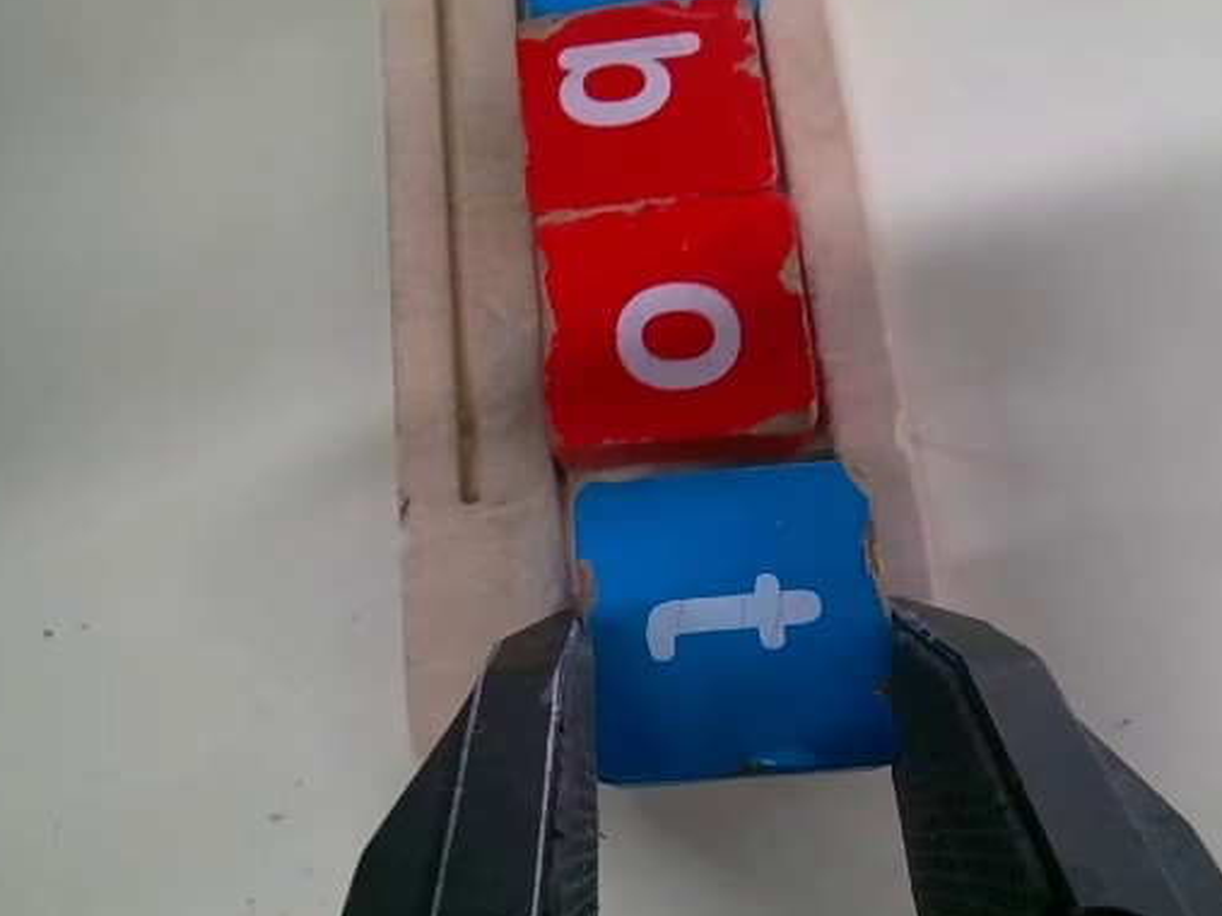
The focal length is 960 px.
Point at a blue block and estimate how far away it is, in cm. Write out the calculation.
Pixel: (738, 613)
Endpoints: (721, 470), (751, 772)
Size in pixels = √((751 - 721)² + (772 - 470)²) = 303 px
Actual size ≈ 3.1 cm
Depth = focal length · actual size / size in pixels = 960 · 3.1 / 303 = 9.8 cm
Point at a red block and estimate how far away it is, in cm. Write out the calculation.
Pixel: (642, 95)
Endpoints: (525, 115), (764, 89)
Size in pixels = √((764 - 525)² + (115 - 89)²) = 240 px
Actual size ≈ 3.1 cm
Depth = focal length · actual size / size in pixels = 960 · 3.1 / 240 = 12.4 cm
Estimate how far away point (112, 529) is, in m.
0.12
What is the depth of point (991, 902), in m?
0.07
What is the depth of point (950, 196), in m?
0.13
